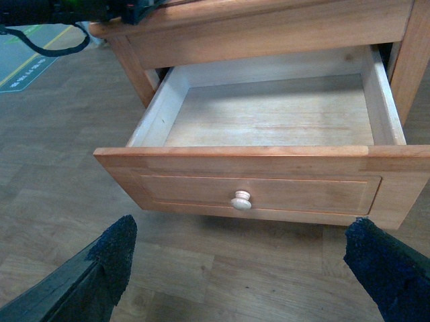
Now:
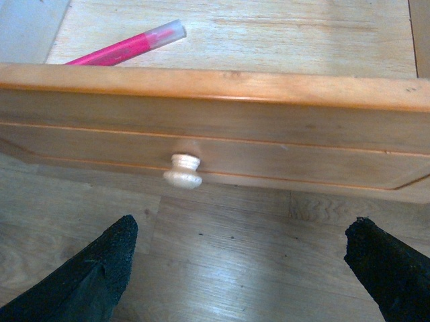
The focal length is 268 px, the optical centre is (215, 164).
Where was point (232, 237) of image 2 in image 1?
[273, 290]
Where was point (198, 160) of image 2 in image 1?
[249, 195]
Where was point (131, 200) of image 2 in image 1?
[190, 258]
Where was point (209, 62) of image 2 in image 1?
hidden
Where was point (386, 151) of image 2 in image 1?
[340, 180]
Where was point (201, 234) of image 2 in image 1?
[247, 287]
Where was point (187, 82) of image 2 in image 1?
[247, 151]
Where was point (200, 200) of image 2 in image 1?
[246, 259]
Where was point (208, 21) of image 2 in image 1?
[253, 128]
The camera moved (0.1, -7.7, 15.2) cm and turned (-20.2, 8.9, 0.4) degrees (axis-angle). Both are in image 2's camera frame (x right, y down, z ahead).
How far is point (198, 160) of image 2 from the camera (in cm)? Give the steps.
Match in image 1: (249, 195)
Lens distortion: small
With the camera's turn undone = (249, 195) rotated by (20.2, -8.9, -0.4) degrees = (207, 99)
Disparity in y = 99 - 160 = -61 px
Pixels from centre = 99 - 164 = -65 px
Depth = (focal length * move down - pixels from centre * move ahead) / disparity = (268 * (-7.7) - (-65) * 15.2) / (-61) = (-2063.6 - (-988)) / (-61) = -1075.6 / (-61) = 17.6 cm
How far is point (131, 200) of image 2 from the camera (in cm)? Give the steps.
Match in image 1: (190, 258)
Lens distortion: small
With the camera's turn undone = (190, 258) rotated by (20.2, -8.9, -0.4) degrees = (150, 161)
Disparity in y = 161 - 200 = -39 px
Pixels from centre = 161 - 164 = -3 px
Depth = (focal length * move down - pixels from centre * move ahead) / disparity = (268 * (-7.7) - (-3) * 15.2) / (-39) = (-2063.6 - (-45.6)) / (-39) = -2018 / (-39) = 51.7 cm
